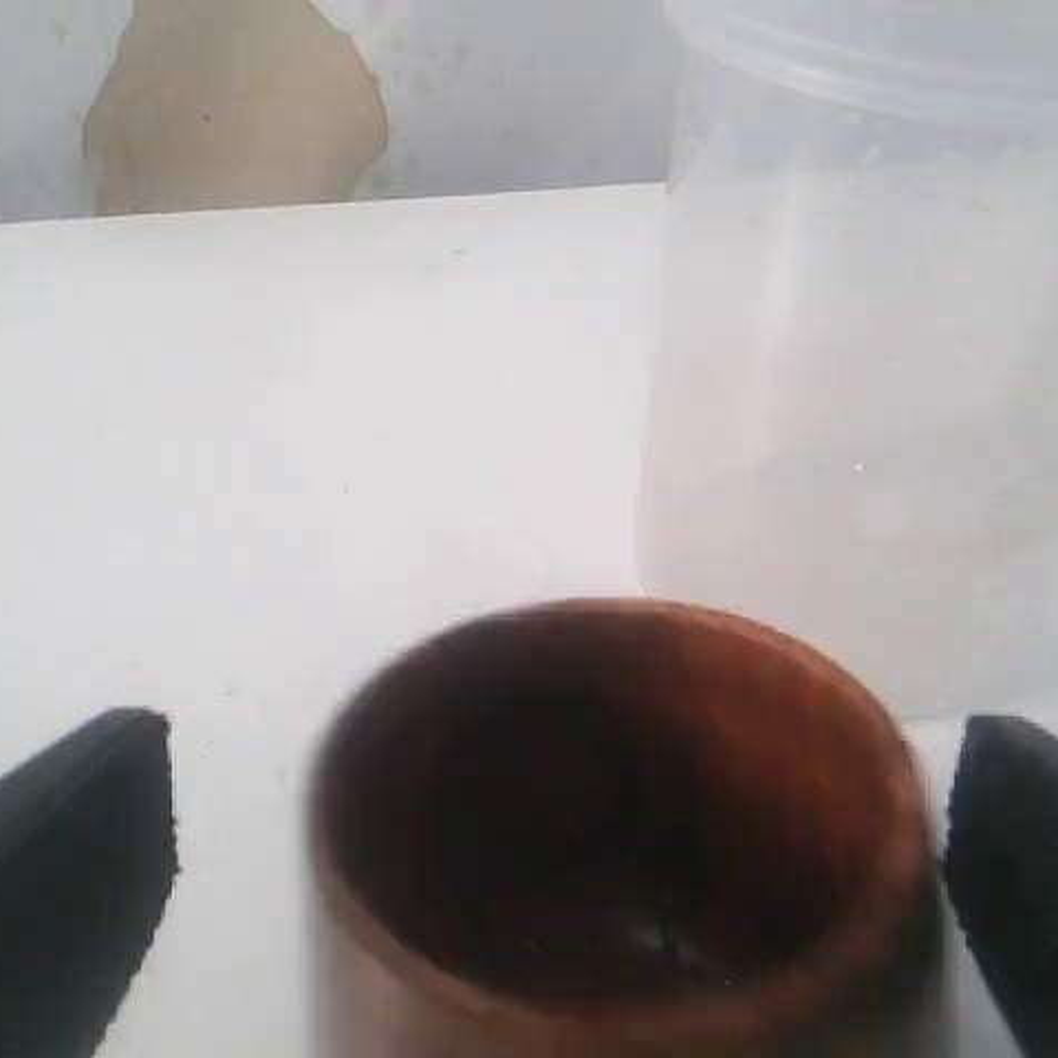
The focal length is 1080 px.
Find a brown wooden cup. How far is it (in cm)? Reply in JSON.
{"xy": [613, 827], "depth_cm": 16.3}
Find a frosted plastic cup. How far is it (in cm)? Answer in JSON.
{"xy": [902, 375], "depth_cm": 19.4}
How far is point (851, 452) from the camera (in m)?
0.205
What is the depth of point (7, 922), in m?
0.086
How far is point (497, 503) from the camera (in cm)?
29.7
